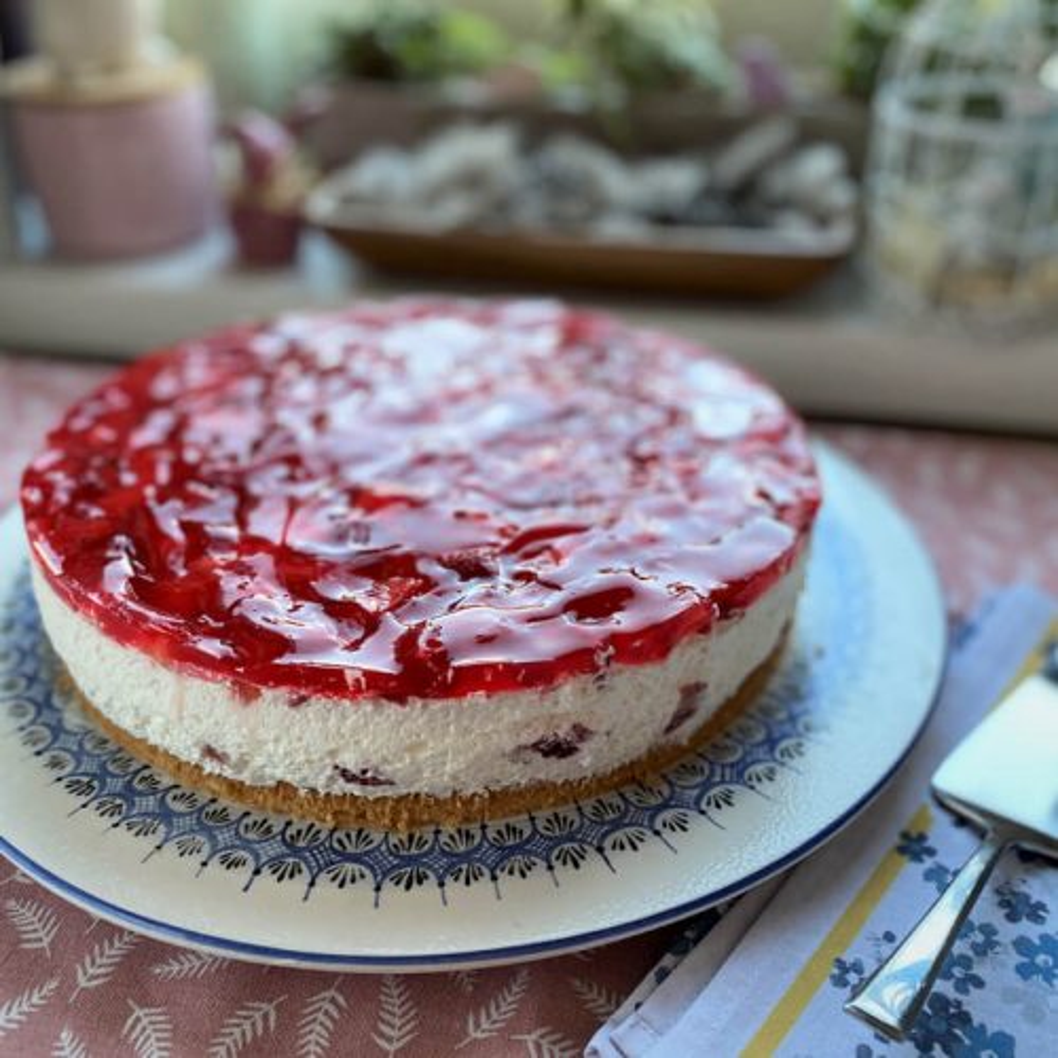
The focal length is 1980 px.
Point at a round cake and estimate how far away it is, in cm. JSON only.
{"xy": [422, 555], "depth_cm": 72.7}
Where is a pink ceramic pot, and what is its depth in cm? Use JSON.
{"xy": [121, 170], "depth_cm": 110.5}
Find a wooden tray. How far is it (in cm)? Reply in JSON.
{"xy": [587, 257], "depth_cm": 105.0}
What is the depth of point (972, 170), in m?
1.009
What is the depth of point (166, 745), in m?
0.704
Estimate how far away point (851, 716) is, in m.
0.746
